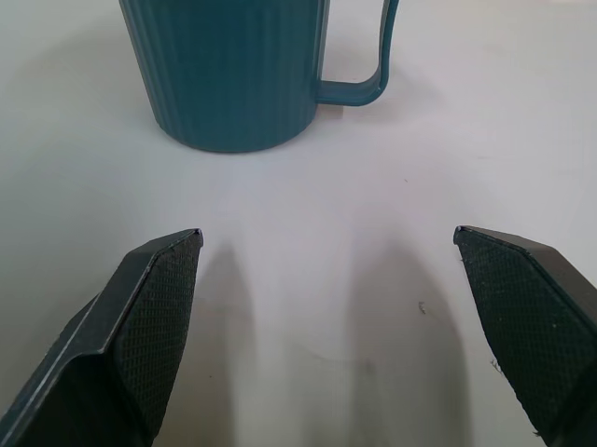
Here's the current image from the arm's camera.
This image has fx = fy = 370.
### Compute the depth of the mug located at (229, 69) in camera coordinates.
4.8 inches

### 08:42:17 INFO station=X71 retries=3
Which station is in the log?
X71

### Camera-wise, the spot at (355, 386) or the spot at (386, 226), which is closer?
the spot at (355, 386)

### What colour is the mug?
dark teal

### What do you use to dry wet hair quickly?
a hairdryer

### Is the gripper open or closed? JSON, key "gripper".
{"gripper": "open"}

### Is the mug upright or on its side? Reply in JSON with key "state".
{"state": "upright"}

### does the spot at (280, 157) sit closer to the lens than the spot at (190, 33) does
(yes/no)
no

